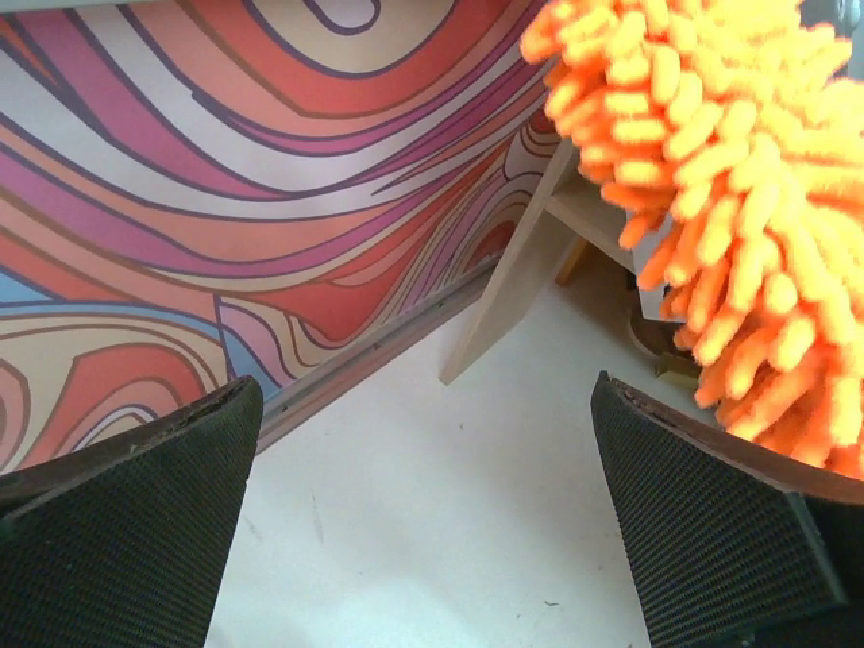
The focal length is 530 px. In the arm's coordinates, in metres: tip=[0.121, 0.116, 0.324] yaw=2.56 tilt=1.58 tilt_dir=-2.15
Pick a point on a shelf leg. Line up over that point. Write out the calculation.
Shelf leg: pixel (509, 284)
Where the gripper would land: (312, 623)
Offset right in the picture ~ 0.117 m
Offset up in the picture ~ 0.234 m
Picture right, in the arm's axes = (cos(yaw), sin(yaw)) = (cos(2.56), sin(2.56)) = (-0.836, 0.549)
Picture up, in the arm's axes = (-sin(yaw), cos(yaw)) = (-0.549, -0.836)
Move = offset right * picture right + offset up * picture up = 0.117 * (-0.836, 0.549) + 0.234 * (-0.549, -0.836) = (-0.226, -0.131) m
Target = tip + move = (0.121, 0.116) + (-0.226, -0.131) = (-0.105, -0.015) m
Length of the move = sqrt((-0.226)**2 + (-0.131)**2) = 0.261 m
Lined up before moving (within 0.02 m)? 0.261 >= 0.02, so no
